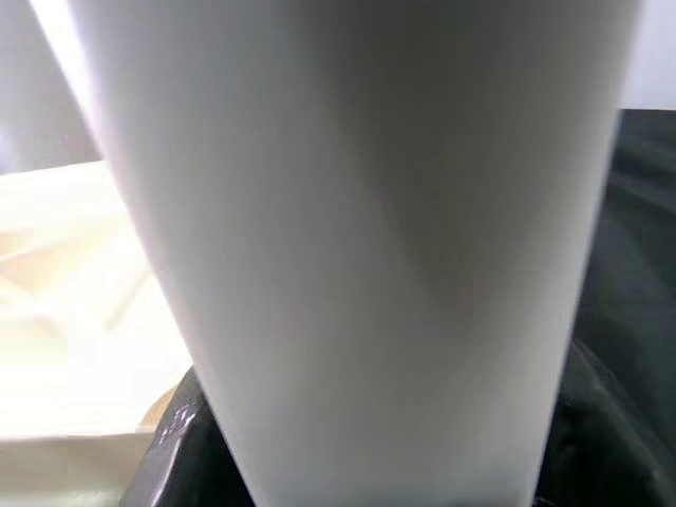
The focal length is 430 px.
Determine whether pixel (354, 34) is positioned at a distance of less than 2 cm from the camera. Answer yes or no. no
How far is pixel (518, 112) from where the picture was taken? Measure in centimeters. 4.3 cm
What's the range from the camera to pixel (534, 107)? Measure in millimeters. 44 mm
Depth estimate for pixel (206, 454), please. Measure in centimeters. 6.0 cm
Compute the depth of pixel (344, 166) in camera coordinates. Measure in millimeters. 43 mm
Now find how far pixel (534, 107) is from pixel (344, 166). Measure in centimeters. 2.1 cm
